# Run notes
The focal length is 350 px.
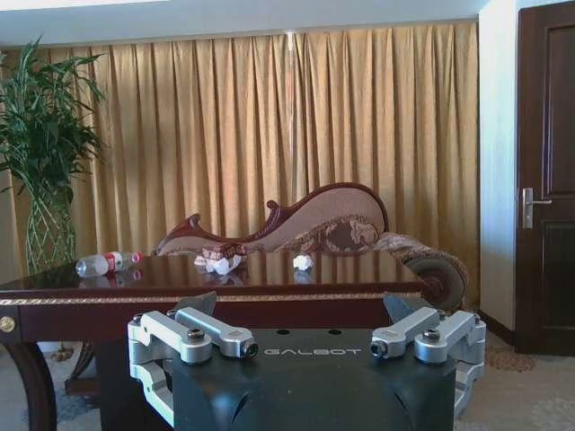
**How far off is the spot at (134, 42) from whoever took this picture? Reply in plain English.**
The depth is 298 cm.

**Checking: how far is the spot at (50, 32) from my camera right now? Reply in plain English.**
Roughly 261 cm from the viewpoint.

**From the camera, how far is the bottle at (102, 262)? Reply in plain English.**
The camera is 106 cm from the bottle at (102, 262).

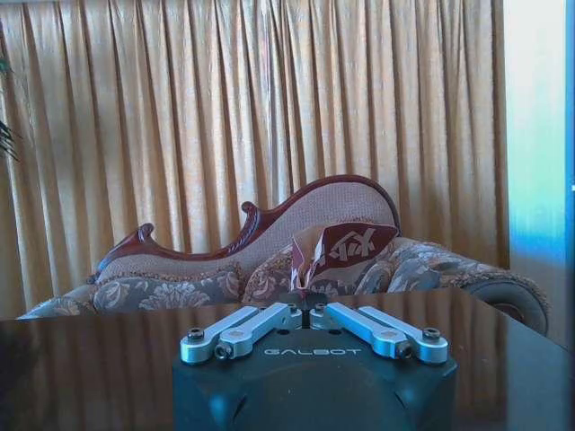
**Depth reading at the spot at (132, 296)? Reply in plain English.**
The spot at (132, 296) sits about 161 cm away.

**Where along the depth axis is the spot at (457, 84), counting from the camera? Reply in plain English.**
Maybe 244 cm.

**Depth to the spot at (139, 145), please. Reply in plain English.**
Looks like 238 cm.

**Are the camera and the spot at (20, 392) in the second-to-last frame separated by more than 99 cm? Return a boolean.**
True

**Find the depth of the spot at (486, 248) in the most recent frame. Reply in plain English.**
Looks like 249 cm.

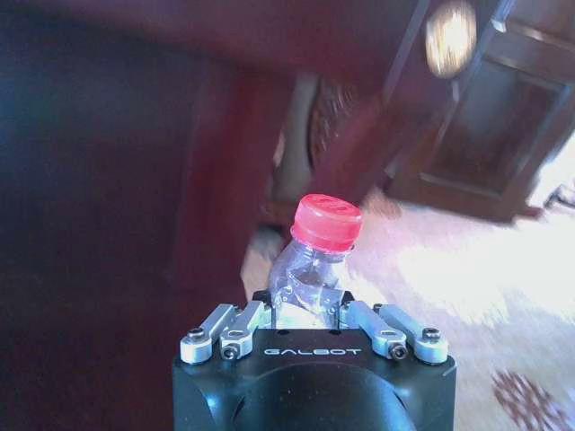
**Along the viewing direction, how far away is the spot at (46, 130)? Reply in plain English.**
56 cm from the camera.

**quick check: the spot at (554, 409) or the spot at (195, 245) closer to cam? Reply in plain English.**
The nearer one is the spot at (195, 245).

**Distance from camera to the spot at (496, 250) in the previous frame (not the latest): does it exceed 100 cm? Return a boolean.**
True

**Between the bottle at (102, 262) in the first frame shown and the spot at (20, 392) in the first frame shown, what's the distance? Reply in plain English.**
approx 148 cm

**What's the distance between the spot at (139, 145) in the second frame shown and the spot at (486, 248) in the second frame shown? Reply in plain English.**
253 cm or so.

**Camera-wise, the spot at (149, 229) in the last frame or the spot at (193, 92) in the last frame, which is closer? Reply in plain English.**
It's the spot at (193, 92) in the last frame.

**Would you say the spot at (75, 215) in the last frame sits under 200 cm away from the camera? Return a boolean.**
True

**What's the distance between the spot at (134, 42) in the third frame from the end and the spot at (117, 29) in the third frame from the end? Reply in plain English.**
Roughly 40 cm.

